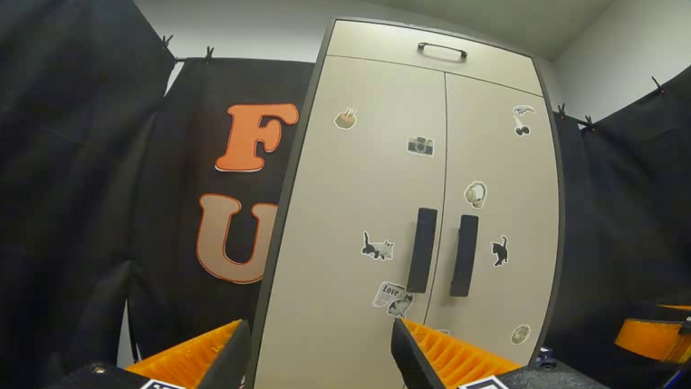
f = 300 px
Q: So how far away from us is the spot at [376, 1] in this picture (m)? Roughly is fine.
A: ~1.54 metres
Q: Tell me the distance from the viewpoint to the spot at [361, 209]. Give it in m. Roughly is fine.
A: ~0.45 metres
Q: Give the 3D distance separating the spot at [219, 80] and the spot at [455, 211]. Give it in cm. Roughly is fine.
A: ~104 centimetres
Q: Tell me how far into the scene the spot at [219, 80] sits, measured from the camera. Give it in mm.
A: ~1004 millimetres
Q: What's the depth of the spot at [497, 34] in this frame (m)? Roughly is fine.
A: ~1.60 metres
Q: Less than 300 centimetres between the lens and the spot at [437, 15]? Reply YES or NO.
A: YES
